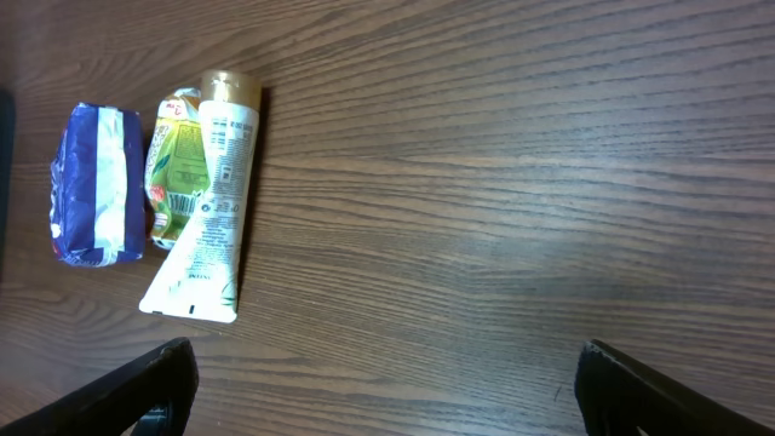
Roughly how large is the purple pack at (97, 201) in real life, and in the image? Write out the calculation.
Real size ≈ 13.3 cm
Endpoints: (97, 105), (97, 265)
Size in pixels = 265 − 105 = 160 px
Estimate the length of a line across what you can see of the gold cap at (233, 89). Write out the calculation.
Real size ≈ 4.7 cm
Endpoints: (201, 83), (260, 94)
Size in pixels = √((260 − 201)² + (94 − 83)²) = 60 px
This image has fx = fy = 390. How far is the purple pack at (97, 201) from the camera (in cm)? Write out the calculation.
Distance from the camera = focal length × real size / size in pixels = 390 × 13.3 / 160 = 32.4 cm
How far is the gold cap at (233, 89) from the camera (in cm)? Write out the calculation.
Distance from the camera = focal length × real size / size in pixels = 390 × 4.7 / 60 = 30.6 cm
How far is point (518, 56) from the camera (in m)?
0.26
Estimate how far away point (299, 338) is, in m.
0.33
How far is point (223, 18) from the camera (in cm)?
37.1
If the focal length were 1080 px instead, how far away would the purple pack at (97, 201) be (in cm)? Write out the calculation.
Distance from the camera = focal length × real size / size in pixels = 1080 × 13.3 / 160 = 89.8 cm
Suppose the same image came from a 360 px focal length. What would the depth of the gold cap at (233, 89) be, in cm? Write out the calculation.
Distance from the camera = focal length × real size / size in pixels = 360 × 4.7 / 60 = 28.2 cm
